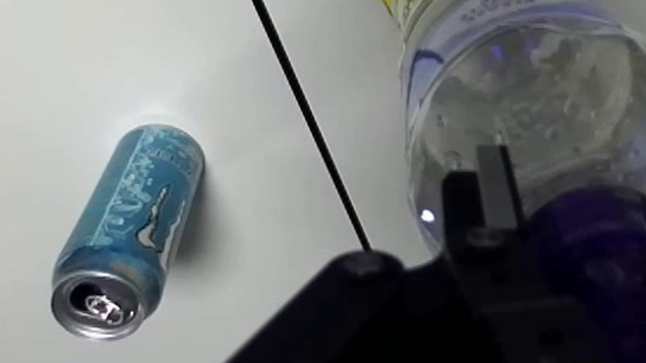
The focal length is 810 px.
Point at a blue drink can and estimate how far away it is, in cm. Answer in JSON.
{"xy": [125, 237], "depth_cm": 49.1}
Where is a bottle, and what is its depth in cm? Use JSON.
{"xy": [589, 95], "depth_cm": 18.4}
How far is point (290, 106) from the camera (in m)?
0.613
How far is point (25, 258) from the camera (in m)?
0.661
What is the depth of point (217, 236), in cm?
66.7
